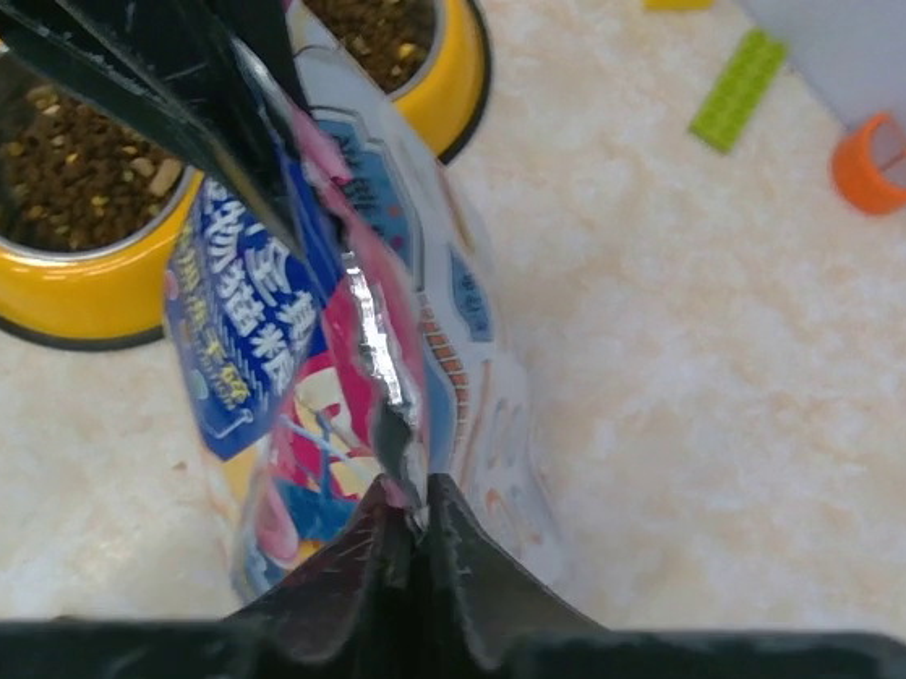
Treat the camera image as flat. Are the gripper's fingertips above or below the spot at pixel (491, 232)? Below.
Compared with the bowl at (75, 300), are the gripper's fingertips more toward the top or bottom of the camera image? Bottom.
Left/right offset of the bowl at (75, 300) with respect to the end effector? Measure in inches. Left: 8 inches.
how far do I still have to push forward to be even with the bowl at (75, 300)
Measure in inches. Roughly 8 inches.
